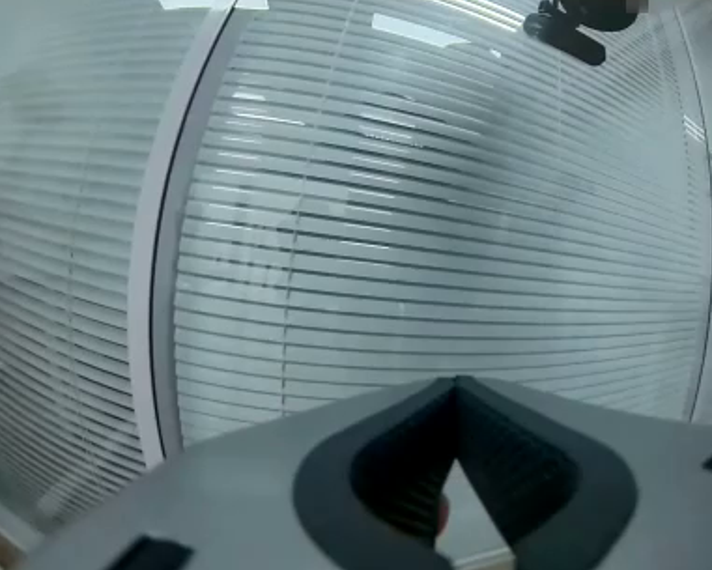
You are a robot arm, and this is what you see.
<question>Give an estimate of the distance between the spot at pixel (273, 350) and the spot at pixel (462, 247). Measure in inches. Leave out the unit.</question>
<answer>10.3</answer>
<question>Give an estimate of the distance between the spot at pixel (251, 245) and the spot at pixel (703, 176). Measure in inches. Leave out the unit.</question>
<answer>37.8</answer>
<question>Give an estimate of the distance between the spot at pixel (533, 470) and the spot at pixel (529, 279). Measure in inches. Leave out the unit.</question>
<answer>13.4</answer>
